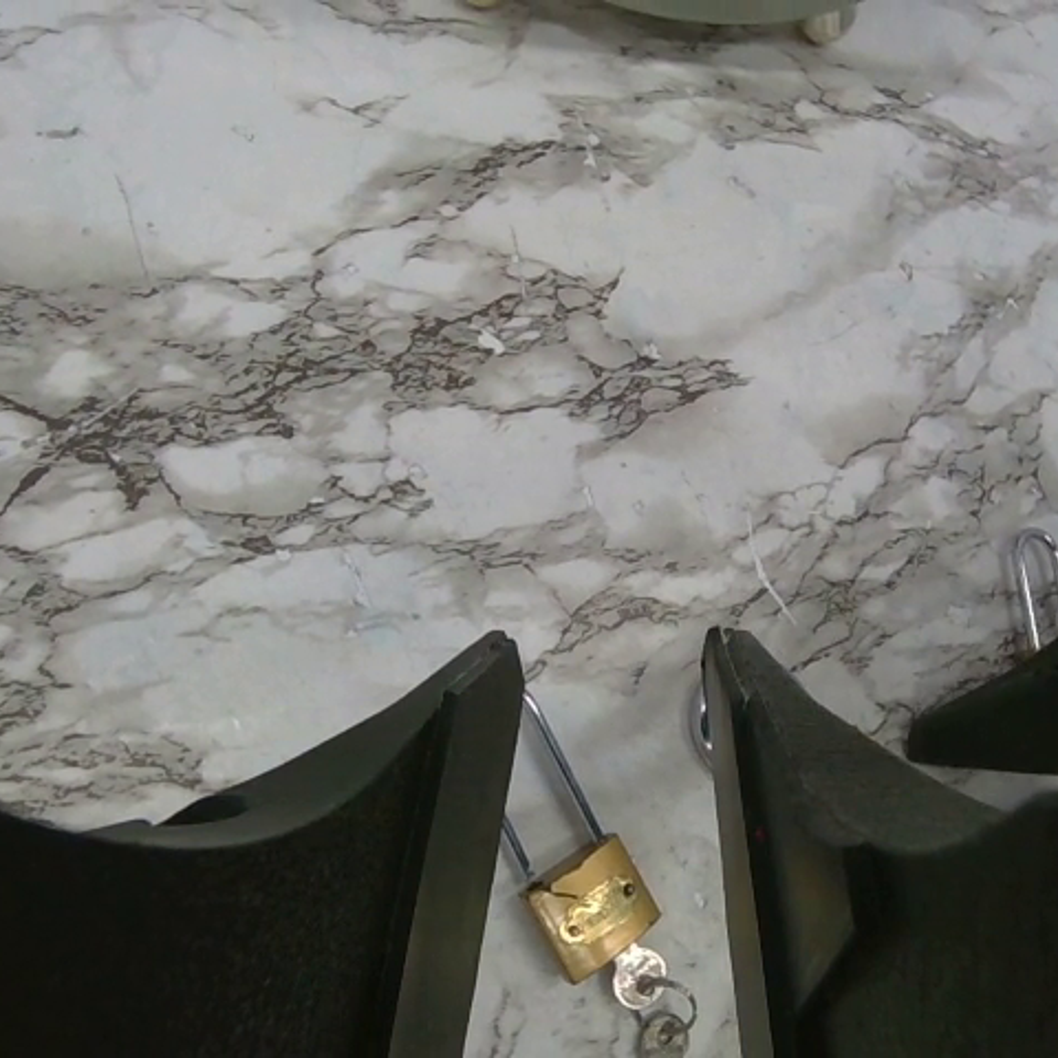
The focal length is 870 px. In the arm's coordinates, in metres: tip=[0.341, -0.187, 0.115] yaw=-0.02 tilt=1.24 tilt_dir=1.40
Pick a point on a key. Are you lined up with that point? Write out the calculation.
Key: at (638, 973)
Spot straight below the gripper: (479, 721)
Offset right in the image ≈ 0.046 m
Offset up in the image ≈ -0.066 m
Image right, in the arm's axes = (cos(yaw), sin(yaw)) = (cos(-0.02), sin(-0.02)) = (1.000, -0.020)
Image up, in the arm's axes = (-sin(yaw), cos(yaw)) = (0.020, 1.000)
Move = offset right × image right + offset up × image up = 0.046 × (1.000, -0.020) + (-0.066) × (0.020, 1.000) = (0.045, -0.067) m
Target = tip + move = (0.341, -0.187) + (0.045, -0.067) = (0.386, -0.254) m
Length of the move = √(0.045² + (-0.067)²) = 0.081 m
Lined up (within 0.02 m)? 0.081 ≥ 0.02, so no
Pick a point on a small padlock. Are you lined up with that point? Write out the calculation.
Small padlock: at (585, 904)
Spot straight below the gripper: (479, 721)
Offset right in the image ≈ 0.028 m
Offset up in the image ≈ -0.047 m
Image right, in the arm's axes = (cos(yaw), sin(yaw)) = (cos(-0.02), sin(-0.02)) = (1.000, -0.020)
Image up, in the arm's axes = (-sin(yaw), cos(yaw)) = (0.020, 1.000)
Move = offset right × image right + offset up × image up = 0.028 × (1.000, -0.020) + (-0.047) × (0.020, 1.000) = (0.027, -0.048) m
Target = tip + move = (0.341, -0.187) + (0.027, -0.048) = (0.368, -0.235) m
Length of the move = √(0.027² + (-0.048)²) = 0.055 m
Lined up (within 0.02 m)? 0.055 ≥ 0.02, so no
